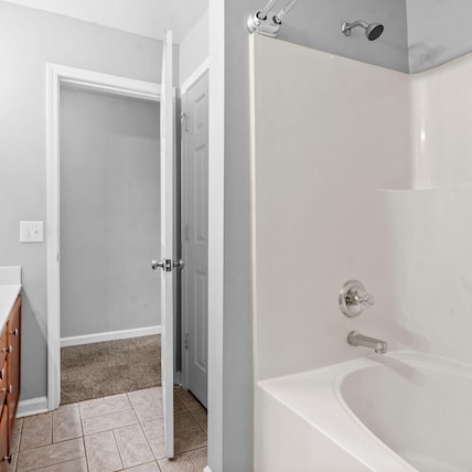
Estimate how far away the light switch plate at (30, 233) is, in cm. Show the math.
Endpoints: (19, 232), (43, 232)
Real size ~ 15.1 cm
Size in pixels = 43 - 19 = 24 px
Focal length ~ 320 px
Depth = focal length * real size / size in pixels = 320 * 15.1 / 24 = 201.3 cm
